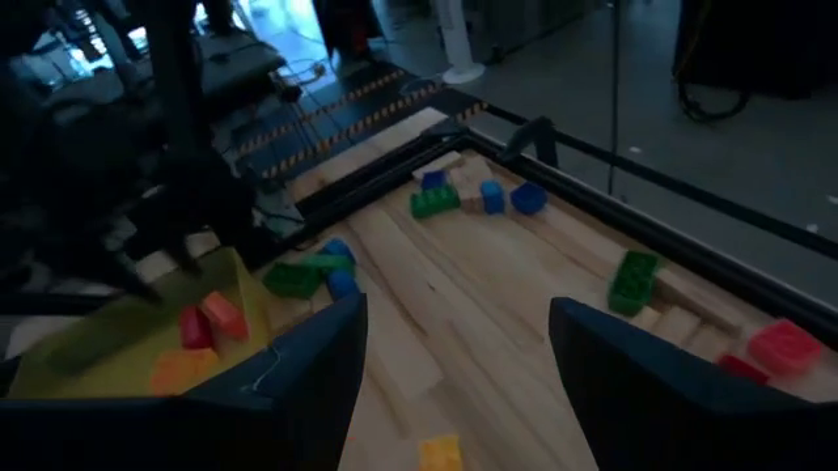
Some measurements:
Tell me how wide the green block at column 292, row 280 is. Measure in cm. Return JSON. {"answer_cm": 3.8}
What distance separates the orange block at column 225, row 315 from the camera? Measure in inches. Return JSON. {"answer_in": 19.0}
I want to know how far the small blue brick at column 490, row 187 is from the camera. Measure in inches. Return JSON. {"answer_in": 21.5}
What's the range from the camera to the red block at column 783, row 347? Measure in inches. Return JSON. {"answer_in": 12.6}
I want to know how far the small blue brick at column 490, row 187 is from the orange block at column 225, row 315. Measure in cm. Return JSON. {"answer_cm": 35.3}
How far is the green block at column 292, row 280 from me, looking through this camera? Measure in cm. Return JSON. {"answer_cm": 50.1}
